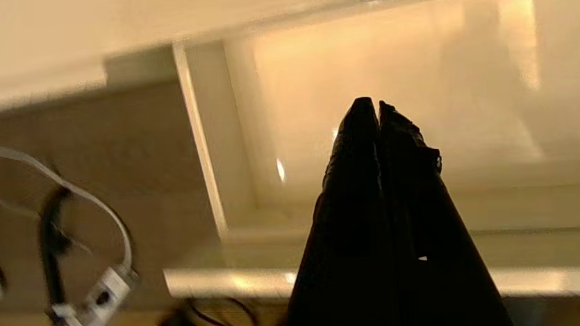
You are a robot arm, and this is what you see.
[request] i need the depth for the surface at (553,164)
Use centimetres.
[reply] Roughly 36.2 cm.
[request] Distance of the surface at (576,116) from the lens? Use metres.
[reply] Roughly 0.344 m.
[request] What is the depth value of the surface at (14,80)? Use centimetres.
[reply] It's about 38.2 cm away.
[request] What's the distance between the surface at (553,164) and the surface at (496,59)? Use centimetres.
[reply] It comes to 10.4 cm.
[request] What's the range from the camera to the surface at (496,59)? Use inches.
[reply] Somewhere near 14.0 in.
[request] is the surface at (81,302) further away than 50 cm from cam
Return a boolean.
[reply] true
